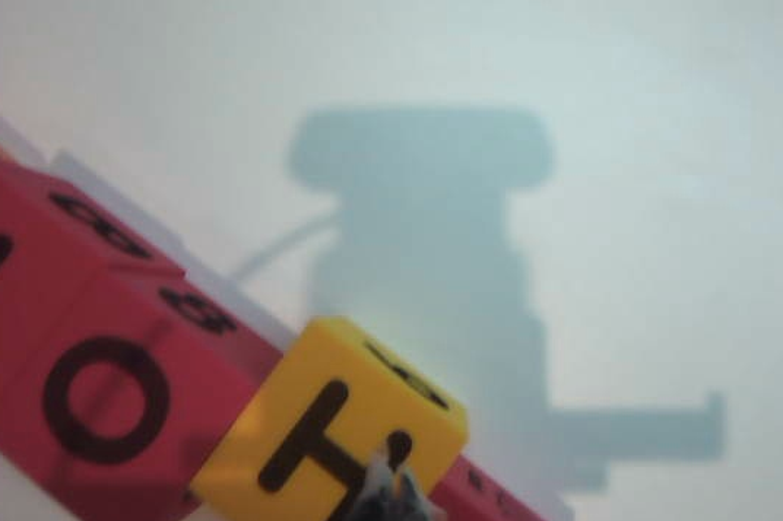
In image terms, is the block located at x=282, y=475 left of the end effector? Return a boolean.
True

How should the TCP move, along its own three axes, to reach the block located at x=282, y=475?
Left: 3.4 centimeters; down: 5.4 centimeters; forward: 4.4 centimeters

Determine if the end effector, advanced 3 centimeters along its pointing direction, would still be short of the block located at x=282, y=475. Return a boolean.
True

